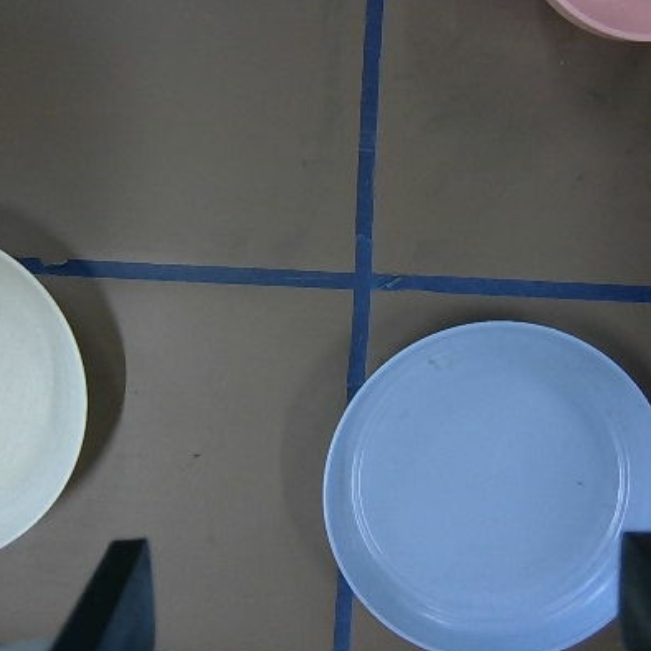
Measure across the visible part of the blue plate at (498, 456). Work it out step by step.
Actual size ≈ 20.3 cm
Edges: (404, 637), (583, 342)
Size in the image = √((583 - 404)² + (637 - 342)²) = 345 px
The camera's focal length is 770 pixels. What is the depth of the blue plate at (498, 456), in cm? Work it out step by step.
Depth = focal length × actual size / size in the image = 770 × 20.3 / 345 = 45.3 cm
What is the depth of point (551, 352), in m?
0.447
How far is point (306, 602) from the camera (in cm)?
47.3
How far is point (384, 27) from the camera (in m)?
0.447
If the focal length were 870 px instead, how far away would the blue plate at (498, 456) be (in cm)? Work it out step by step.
Depth = focal length × actual size / size in the image = 870 × 20.3 / 345 = 51.2 cm
